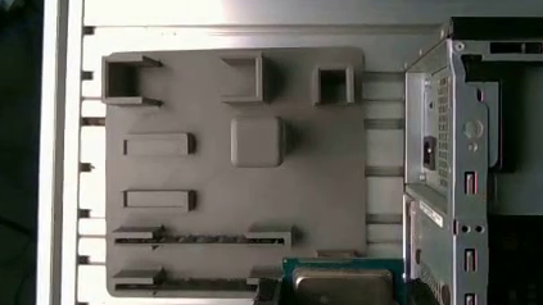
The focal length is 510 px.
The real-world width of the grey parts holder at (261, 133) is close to 21.7 centimeters.
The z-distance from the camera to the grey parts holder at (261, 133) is 28.4 centimeters.
